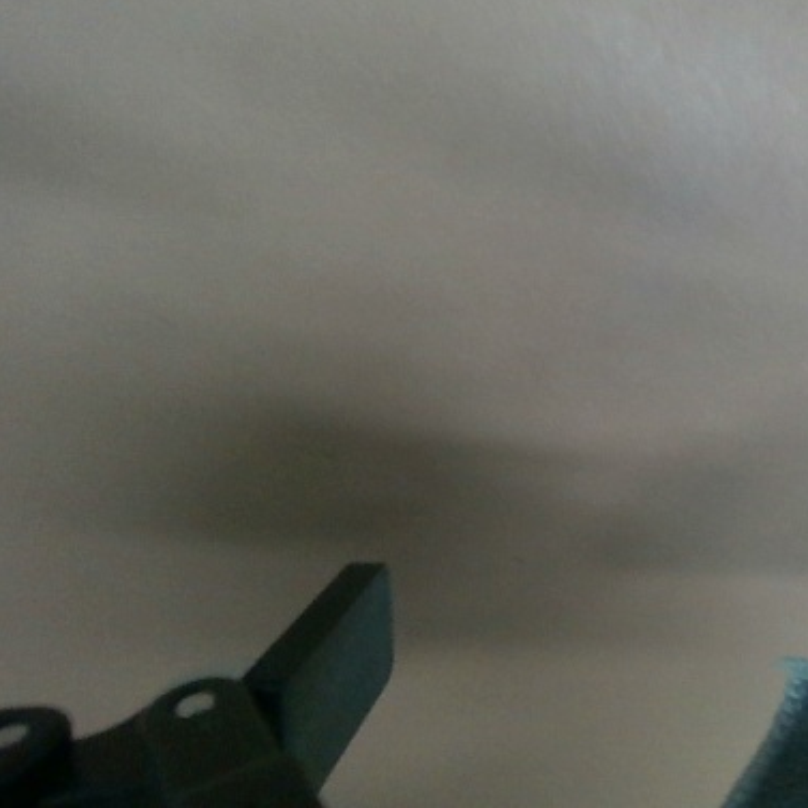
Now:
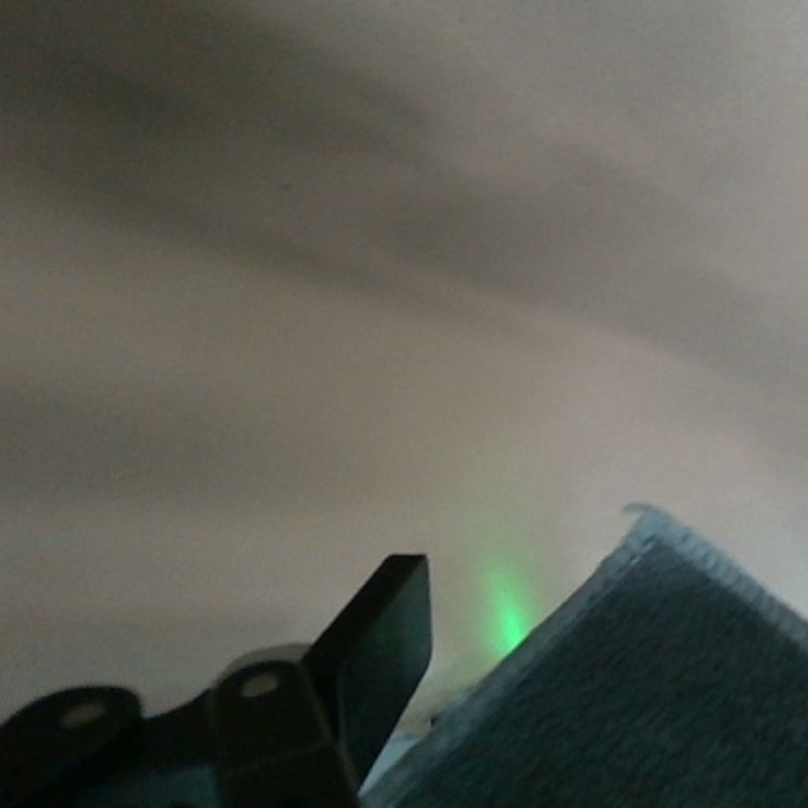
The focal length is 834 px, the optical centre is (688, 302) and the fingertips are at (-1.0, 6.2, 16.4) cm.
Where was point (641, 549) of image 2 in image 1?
[798, 695]
